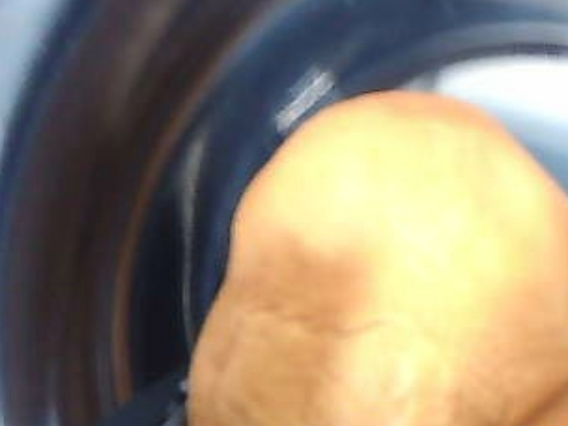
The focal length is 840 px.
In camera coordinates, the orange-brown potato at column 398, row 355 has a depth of 3.3 inches.
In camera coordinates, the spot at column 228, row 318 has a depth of 3.8 inches.
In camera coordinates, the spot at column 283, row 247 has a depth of 3.7 inches.
